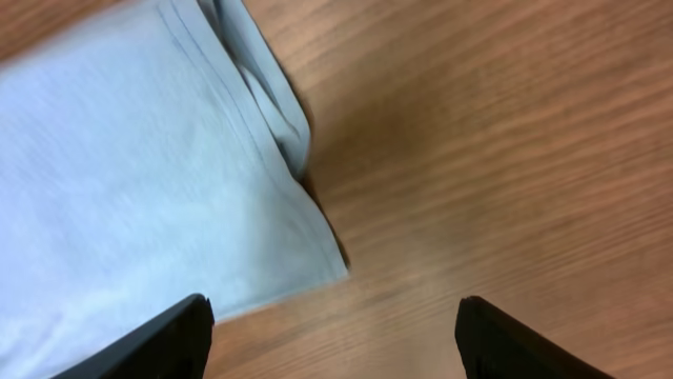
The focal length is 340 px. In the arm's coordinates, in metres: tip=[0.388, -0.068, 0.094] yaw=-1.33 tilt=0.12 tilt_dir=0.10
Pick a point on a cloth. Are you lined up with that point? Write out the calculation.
Cloth: at (160, 211)
Where the gripper would land: (331, 195)
Error right in the picture ≈ -0.098 m
Error up in the picture ≈ -0.010 m
Picture right, in the arm's axes = (cos(yaw), sin(yaw)) = (cos(-1.33), sin(-1.33)) = (0.238, -0.971)
Picture up, in the arm's axes = (-sin(yaw), cos(yaw)) = (0.971, 0.238)
Move = error right × picture right + error up × picture up = -0.098 × (0.238, -0.971) + (-0.010) × (0.971, 0.238) = (-0.033, 0.093) m
Goal = tip + move = (0.388, -0.068) + (-0.033, 0.093) = (0.355, 0.025) m
Length of the move = √((-0.033)² + 0.093²) = 0.099 m
Lined up (within 0.02 m)? 0.099 ≥ 0.02, so no
